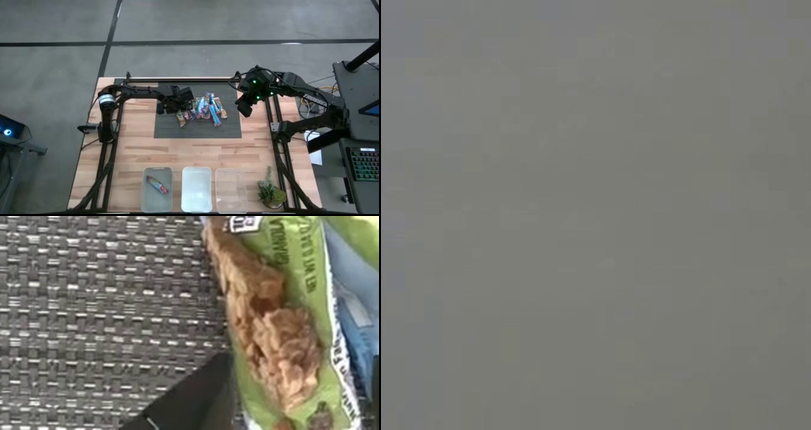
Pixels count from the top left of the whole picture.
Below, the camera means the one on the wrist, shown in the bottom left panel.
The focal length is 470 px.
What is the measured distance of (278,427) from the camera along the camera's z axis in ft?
0.39

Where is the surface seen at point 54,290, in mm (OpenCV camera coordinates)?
(-37, -9, 139)

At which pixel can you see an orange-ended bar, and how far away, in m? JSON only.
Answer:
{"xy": [272, 303], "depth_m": 0.108}

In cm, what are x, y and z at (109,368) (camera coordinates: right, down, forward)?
(-2.3, 1.3, 14.5)

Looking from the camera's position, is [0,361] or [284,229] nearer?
[284,229]

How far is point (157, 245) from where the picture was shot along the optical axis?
5.26 inches

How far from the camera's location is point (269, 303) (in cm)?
10.8

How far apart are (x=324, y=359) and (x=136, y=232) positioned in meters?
0.06

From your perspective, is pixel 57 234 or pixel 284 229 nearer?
pixel 284 229

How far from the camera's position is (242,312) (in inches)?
4.40

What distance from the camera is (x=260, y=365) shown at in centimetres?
11.3

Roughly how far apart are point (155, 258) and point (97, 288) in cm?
1.9

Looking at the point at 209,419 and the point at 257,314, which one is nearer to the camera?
the point at 209,419

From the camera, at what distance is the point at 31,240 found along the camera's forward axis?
0.442ft

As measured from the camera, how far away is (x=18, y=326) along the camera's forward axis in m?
0.14

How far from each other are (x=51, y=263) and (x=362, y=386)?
0.10m

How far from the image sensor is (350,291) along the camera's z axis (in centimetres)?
11.9

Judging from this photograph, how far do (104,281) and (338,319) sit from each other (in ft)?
0.22
